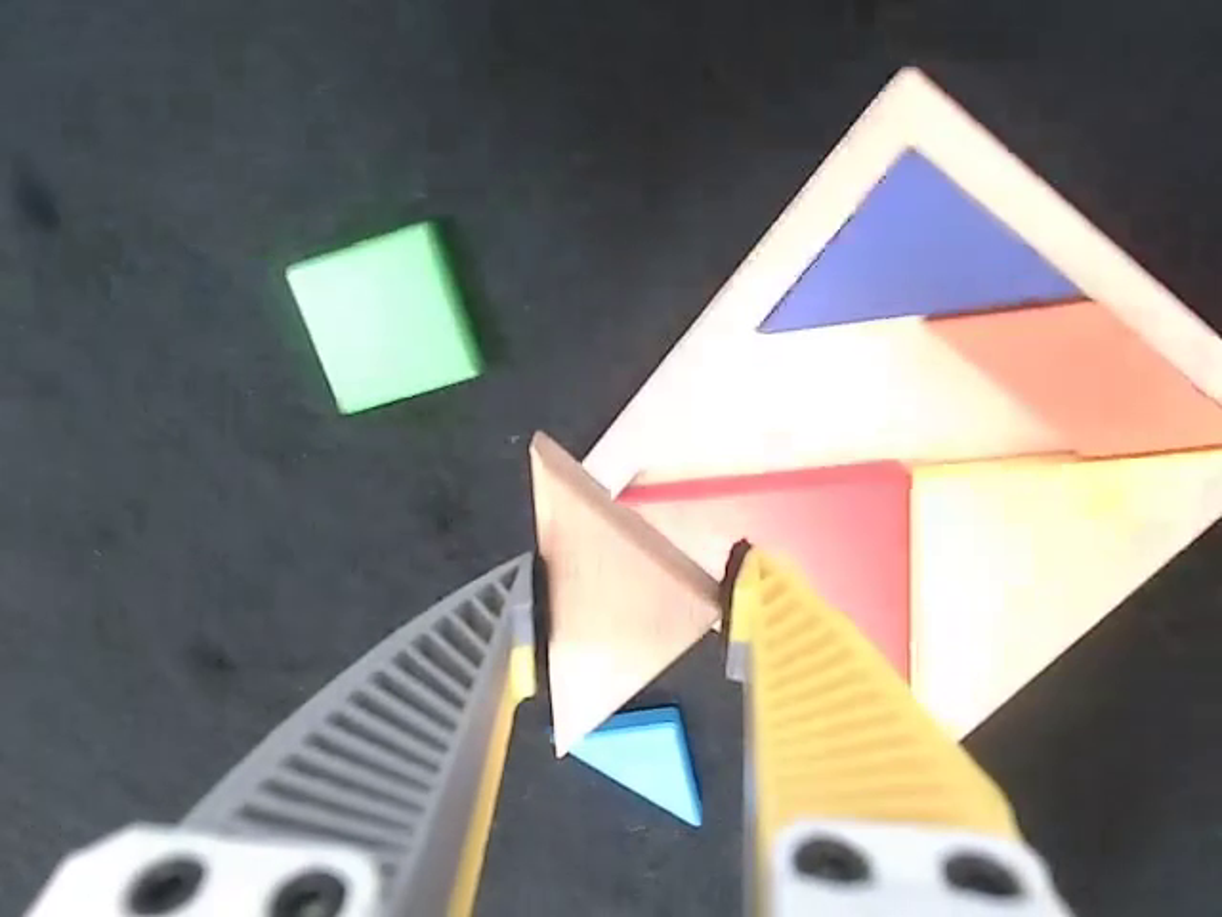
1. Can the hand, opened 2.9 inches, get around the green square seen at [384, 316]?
Yes.
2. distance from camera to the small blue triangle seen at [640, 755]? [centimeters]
22.9 centimeters.
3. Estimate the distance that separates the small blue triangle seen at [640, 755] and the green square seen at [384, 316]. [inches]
5.1 inches.
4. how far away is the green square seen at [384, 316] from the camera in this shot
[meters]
0.194 meters.
